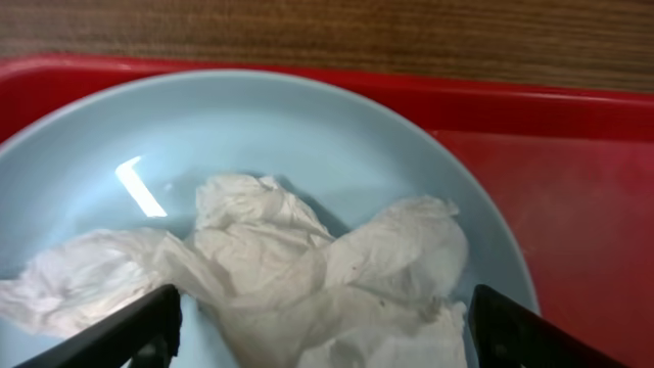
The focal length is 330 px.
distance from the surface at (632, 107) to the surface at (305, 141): 4.5 inches
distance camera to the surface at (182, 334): 4.1 inches
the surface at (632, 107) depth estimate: 4.5 inches
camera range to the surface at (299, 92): 3.7 inches
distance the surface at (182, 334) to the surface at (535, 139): 5.6 inches
